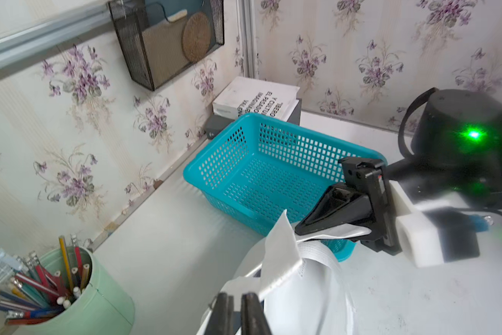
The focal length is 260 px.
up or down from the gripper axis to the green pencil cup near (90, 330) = down
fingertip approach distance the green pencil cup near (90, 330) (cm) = 15.6
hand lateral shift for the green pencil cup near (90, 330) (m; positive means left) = 0.203
